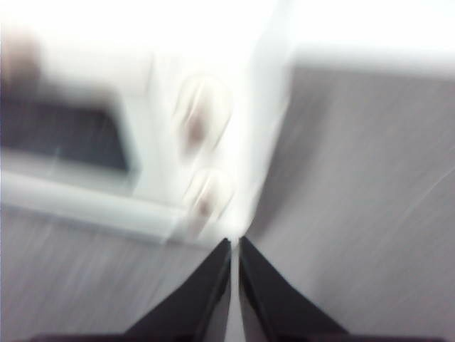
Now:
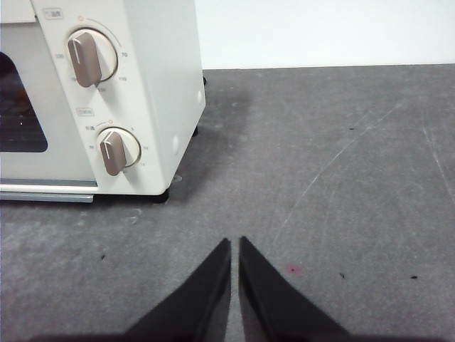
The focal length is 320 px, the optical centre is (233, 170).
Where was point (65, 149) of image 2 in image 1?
[158, 180]
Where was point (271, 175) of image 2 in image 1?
[349, 213]
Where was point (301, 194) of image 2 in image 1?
[381, 244]
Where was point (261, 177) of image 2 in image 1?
[338, 213]
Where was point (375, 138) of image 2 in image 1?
out of view
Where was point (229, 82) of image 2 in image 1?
[302, 78]
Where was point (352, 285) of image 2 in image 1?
out of view
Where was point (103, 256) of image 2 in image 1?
hidden
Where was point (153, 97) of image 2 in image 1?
[253, 150]
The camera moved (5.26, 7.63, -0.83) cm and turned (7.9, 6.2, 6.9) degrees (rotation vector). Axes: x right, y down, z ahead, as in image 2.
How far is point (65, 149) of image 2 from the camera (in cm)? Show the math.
Same point in image 1: (158, 180)
Lens distortion: small
Corrected for the turn = (158, 180) rotated by (-7.9, -6.2, -6.9) degrees = (123, 237)
Parallax in y = 237 - 149 = 88 px
Pixels from centre = 237 - 170 = 67 px
Depth = (focal length × move down - pixels from centre × move ahead) / parallax = (320 × 7.63 - 67 × (-0.83)) / 88 = (2441.6 - (-55.61)) / 88 = 2497.21 / 88 = 28.4 cm
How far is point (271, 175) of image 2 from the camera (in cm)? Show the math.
Same point in image 1: (349, 213)
Lens distortion: small
Corrected for the turn = (349, 213) rotated by (-7.9, -6.2, -6.9) degrees = (320, 244)
Parallax in y = 244 - 175 = 69 px
Pixels from centre = 244 - 170 = 74 px
Depth = (focal length × move down - pixels from centre × move ahead) / parallax = (320 × 7.63 - 74 × (-0.83)) / 69 = (2441.6 - (-61.42)) / 69 = 2503.02 / 69 = 36.3 cm
